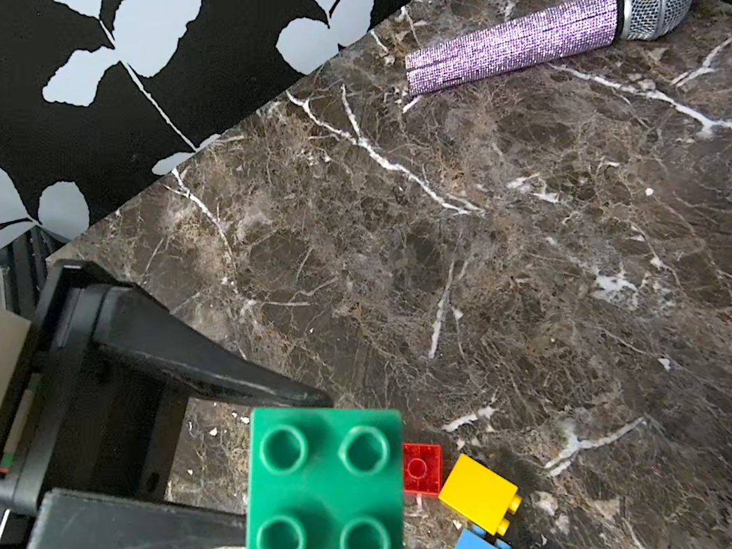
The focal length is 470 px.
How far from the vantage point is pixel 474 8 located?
0.57 meters

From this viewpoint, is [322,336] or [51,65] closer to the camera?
[322,336]

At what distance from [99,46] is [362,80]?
0.941 feet

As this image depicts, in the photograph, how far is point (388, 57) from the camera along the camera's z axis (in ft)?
1.84

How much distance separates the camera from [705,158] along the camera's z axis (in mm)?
412

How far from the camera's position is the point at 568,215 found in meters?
0.41

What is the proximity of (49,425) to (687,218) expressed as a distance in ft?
1.42

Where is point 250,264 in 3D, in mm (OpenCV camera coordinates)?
(-119, -7, 465)

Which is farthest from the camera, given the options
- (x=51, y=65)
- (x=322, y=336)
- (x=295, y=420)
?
(x=51, y=65)

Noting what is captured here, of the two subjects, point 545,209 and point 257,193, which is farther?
point 257,193

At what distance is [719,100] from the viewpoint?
1.428ft

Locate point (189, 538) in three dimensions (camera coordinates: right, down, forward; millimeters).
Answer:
(-52, 73, 125)

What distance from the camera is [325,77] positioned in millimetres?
574

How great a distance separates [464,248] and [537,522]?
8.20 inches

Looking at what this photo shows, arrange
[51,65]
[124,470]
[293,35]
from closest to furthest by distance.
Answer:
[124,470] < [51,65] < [293,35]

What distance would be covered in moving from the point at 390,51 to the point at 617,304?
360 mm

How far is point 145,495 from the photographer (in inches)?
6.62

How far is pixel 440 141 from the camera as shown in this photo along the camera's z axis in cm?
48.5

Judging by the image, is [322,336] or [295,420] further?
[322,336]

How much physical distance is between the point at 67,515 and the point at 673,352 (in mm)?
371

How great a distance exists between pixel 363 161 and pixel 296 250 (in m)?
0.11

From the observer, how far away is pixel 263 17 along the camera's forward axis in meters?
0.58

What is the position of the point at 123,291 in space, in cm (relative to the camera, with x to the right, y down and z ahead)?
(-8.4, 0.6, 15.2)
